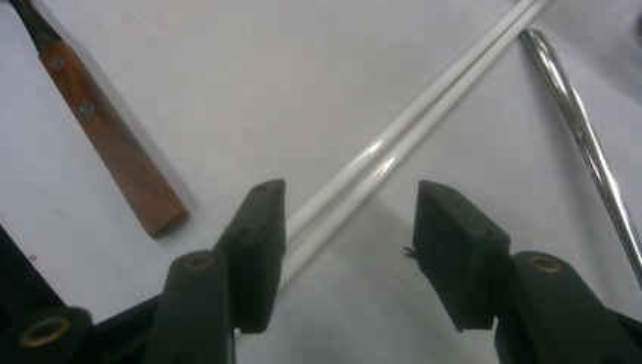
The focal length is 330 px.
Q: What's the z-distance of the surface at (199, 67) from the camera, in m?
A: 0.146 m
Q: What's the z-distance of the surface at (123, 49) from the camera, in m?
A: 0.149 m
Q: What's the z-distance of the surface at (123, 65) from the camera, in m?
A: 0.148 m
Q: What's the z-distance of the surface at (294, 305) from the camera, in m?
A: 0.126 m
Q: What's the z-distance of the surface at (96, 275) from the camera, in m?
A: 0.132 m
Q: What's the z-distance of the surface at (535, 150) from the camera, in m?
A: 0.131 m
